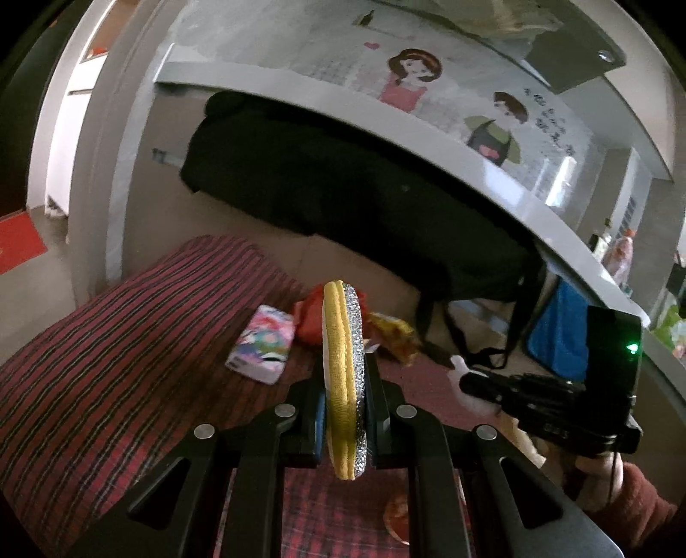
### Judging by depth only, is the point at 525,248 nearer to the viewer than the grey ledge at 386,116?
no

